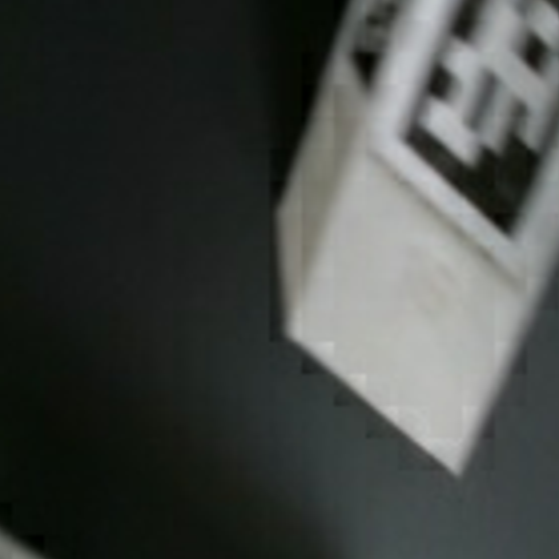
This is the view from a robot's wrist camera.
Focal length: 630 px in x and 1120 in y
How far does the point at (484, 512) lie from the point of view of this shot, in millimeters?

139 mm.

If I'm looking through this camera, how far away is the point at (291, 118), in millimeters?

118 mm.

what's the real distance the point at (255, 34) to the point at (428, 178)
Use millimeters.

36 mm.

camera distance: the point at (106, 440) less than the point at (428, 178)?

No.

